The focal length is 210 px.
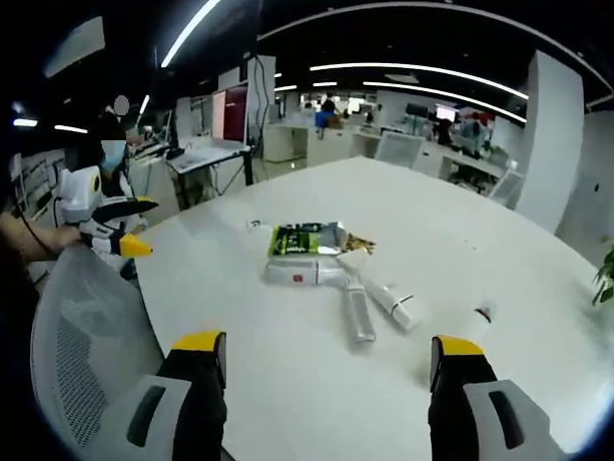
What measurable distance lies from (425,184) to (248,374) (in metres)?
0.909

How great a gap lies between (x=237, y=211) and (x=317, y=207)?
0.218m

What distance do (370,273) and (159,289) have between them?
37.9cm

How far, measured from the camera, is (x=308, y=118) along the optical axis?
123.66 inches

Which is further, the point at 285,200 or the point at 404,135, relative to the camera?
the point at 404,135

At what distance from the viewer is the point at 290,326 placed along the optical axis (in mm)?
268

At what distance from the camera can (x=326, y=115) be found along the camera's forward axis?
9.374ft

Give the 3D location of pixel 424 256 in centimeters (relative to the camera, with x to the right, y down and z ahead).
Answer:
(24.5, 5.2, 39.4)

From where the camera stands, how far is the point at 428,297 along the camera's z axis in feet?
0.984

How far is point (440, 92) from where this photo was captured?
404.3cm

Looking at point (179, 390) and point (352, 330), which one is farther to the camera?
point (352, 330)

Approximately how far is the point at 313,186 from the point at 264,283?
1.496ft

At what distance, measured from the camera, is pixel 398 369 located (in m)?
0.203

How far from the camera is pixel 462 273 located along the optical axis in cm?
34.2

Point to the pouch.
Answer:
(307, 240)

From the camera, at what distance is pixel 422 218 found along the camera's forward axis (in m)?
0.533

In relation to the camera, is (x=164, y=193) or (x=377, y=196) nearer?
(x=377, y=196)

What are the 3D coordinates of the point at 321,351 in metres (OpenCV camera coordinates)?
(0.016, 0.152, 0.235)
